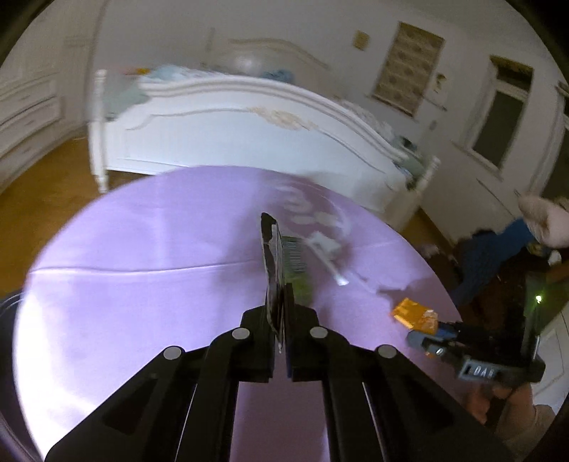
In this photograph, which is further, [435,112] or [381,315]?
[435,112]

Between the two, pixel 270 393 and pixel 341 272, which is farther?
pixel 341 272

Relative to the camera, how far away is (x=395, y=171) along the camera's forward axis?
42.22 inches

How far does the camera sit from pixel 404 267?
1.010 feet

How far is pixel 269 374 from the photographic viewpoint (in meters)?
0.07

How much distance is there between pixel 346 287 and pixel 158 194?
262 mm

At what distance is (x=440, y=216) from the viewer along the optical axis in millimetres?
1963

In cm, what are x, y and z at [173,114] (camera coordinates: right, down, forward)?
(-46.9, -54.2, 77.3)

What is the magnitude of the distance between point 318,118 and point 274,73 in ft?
6.40

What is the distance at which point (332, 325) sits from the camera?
0.658 ft

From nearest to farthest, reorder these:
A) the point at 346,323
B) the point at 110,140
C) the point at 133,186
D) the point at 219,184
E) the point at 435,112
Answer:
the point at 346,323
the point at 133,186
the point at 219,184
the point at 110,140
the point at 435,112

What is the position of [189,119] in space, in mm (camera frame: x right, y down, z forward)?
(-394, -516, 807)

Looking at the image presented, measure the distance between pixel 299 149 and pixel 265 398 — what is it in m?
1.00

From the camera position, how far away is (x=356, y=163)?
1.04 meters

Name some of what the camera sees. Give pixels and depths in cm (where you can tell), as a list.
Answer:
- bench (142,249): 19.1 cm
- dark wrapper (272,270)

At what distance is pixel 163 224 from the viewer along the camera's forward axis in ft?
0.73

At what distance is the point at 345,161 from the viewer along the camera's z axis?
1028 millimetres

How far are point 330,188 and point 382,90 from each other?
231.5cm
